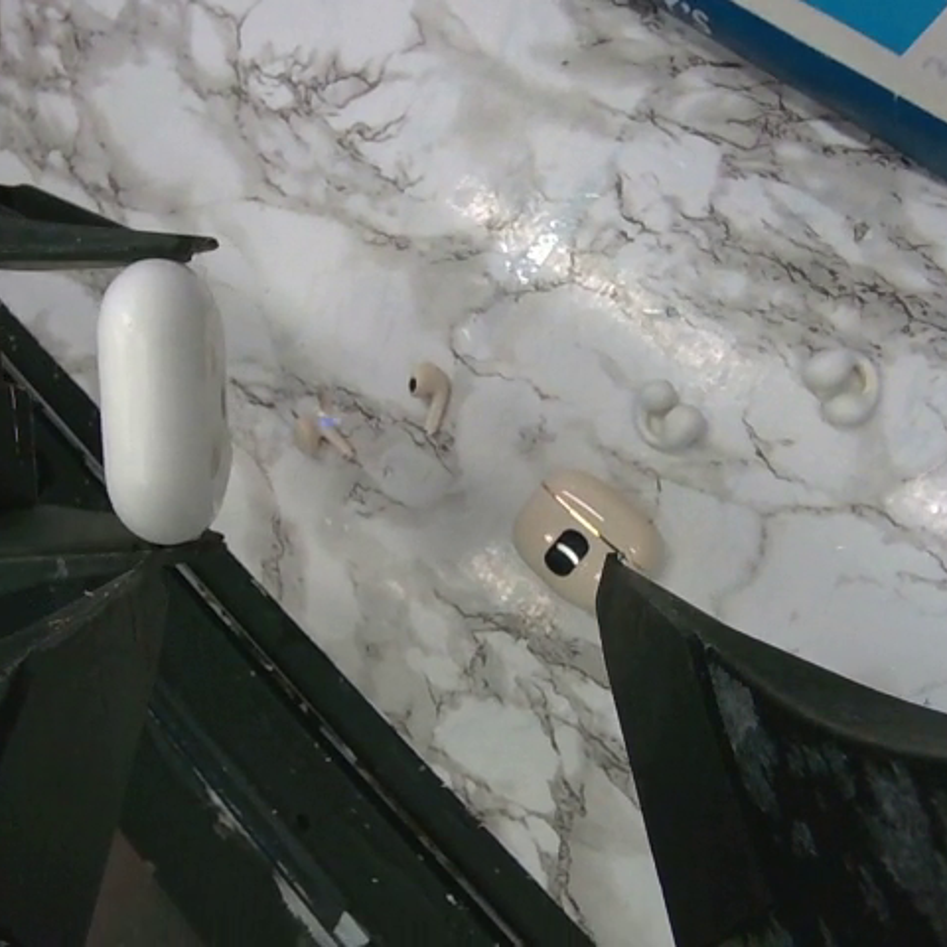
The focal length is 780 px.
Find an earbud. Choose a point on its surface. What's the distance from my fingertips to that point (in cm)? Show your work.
Where the fingertips would meet: at (377, 580), depth ≈ 14.9 cm
Earbud: at (669, 425), depth ≈ 29.2 cm
Forward = object depth - fingertip depth = 29.2 - 14.9 = 14.3 cm
Right of the fingertips ≈ 10.4 cm
Down from the fingertips ≈ -3.9 cm
Total distance = √(forward² + right² + down²) = √(14.3² + 10.4² + (-3.9)²) = 18.1 cm
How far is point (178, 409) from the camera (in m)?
0.174
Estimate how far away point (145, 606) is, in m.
0.137
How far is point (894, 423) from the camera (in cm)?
27.3
